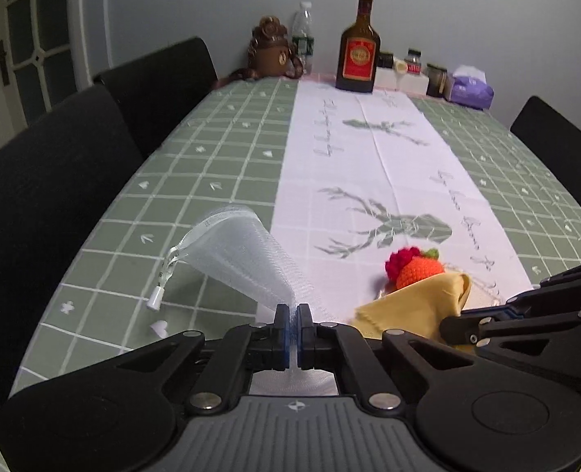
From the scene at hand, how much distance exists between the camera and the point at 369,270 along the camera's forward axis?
27.2 centimetres

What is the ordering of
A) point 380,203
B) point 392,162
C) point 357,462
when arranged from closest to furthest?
point 357,462
point 380,203
point 392,162

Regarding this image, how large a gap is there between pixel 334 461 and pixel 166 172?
15.45 inches

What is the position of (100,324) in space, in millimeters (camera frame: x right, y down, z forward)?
(-157, 72, 209)

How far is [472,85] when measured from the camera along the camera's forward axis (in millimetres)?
707

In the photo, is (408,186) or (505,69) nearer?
(408,186)

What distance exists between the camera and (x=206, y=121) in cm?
50.1

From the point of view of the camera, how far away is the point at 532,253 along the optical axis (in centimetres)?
30.1

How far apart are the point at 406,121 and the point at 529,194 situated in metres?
0.29

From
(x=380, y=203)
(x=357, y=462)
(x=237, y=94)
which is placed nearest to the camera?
(x=357, y=462)

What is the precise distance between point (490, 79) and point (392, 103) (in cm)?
46.4

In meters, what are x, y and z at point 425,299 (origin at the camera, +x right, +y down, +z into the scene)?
(0.089, 0.042, 0.187)

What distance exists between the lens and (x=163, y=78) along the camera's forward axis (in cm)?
48.1

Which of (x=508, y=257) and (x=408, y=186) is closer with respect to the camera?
(x=508, y=257)

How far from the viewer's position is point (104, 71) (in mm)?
362

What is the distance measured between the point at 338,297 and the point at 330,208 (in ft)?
0.39

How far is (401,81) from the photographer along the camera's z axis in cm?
73.2

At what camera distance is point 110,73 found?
1.203ft

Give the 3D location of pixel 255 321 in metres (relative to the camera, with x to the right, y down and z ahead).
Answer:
(-0.027, 0.065, 0.227)

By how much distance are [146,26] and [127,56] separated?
0.12 metres

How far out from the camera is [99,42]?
28.47 inches

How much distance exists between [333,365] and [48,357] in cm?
23.6
